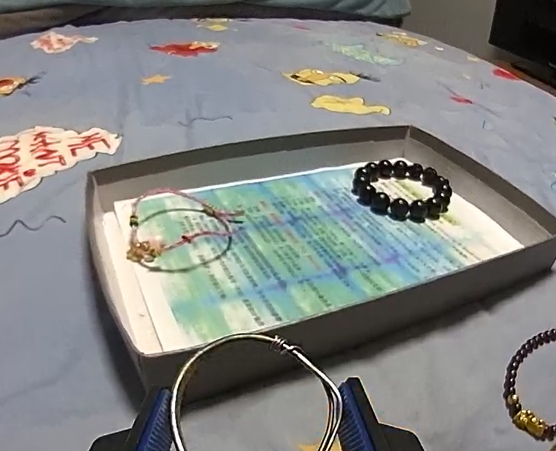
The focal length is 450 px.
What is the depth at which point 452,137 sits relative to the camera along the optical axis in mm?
495

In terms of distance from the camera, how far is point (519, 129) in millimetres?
570

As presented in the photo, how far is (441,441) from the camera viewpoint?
18.0 cm

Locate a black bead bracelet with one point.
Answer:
(401,188)

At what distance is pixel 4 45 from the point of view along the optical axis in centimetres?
79.2

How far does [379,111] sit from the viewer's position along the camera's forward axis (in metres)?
0.537

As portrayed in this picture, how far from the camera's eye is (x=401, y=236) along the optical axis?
31.1 cm

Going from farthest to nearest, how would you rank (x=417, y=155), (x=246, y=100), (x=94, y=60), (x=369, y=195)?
(x=94, y=60) > (x=246, y=100) > (x=417, y=155) > (x=369, y=195)

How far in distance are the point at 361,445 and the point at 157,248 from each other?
0.214 m

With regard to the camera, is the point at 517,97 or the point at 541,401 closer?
the point at 541,401

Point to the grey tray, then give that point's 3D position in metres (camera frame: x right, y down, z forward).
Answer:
(330, 347), at (0.025, 0.057, 0.205)

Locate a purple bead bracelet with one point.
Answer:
(542, 383)

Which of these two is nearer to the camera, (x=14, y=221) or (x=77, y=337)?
(x=77, y=337)

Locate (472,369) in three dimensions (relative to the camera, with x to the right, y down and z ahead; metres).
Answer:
(0.103, 0.073, 0.211)

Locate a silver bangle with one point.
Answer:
(257, 420)

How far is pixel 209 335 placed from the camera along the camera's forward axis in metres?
0.218

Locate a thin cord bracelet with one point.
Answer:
[177, 237]

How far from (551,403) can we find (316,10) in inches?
48.68

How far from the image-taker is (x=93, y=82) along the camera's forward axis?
0.581 meters

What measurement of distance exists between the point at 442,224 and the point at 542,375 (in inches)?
5.79

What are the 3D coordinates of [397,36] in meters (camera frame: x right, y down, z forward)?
(0.316, -0.508, 1.094)

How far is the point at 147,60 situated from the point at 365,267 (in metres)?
0.582
